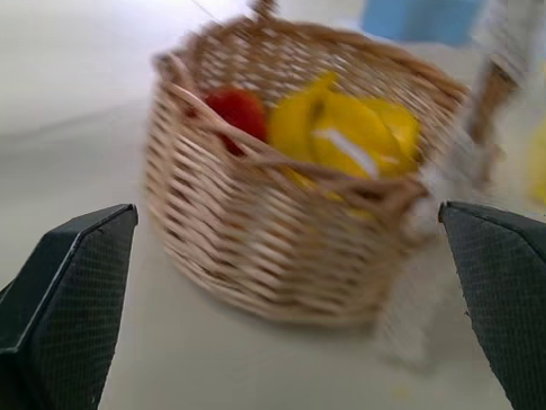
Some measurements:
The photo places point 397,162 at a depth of 30.0 centimeters.
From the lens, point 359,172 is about 30.2 centimeters away.
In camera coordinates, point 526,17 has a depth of 15.1 centimeters.
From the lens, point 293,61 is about 33.9 centimeters away.
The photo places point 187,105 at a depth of 21.0 centimeters.
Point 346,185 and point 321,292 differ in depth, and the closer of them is point 346,185.
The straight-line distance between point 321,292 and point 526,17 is 14.2 centimeters.
